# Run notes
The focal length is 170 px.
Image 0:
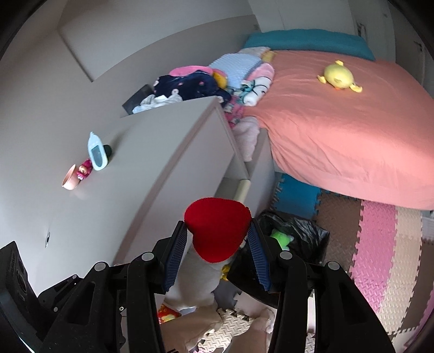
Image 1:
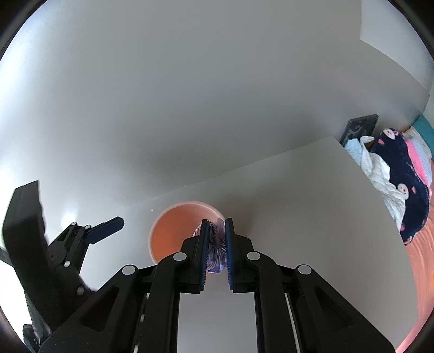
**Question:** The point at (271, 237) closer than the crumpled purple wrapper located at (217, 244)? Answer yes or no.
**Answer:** no

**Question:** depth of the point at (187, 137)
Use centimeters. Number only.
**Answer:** 18.8

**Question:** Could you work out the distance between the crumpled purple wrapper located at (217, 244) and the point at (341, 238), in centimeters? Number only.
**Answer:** 18.1

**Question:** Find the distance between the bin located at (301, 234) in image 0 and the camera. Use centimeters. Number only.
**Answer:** 59.4

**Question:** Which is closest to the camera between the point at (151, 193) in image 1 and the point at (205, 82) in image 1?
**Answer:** point at (205, 82) in image 1

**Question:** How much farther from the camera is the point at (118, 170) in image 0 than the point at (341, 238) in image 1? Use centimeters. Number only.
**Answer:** 14.2

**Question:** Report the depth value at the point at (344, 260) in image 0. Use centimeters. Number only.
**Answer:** 57.4

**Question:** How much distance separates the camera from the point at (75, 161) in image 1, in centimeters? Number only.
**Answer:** 14.8

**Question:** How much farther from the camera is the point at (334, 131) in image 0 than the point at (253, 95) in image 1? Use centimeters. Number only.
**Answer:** 34.7

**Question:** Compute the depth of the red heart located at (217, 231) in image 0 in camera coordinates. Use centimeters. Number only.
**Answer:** 10.5

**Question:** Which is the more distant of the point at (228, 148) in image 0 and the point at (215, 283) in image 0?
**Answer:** point at (215, 283) in image 0

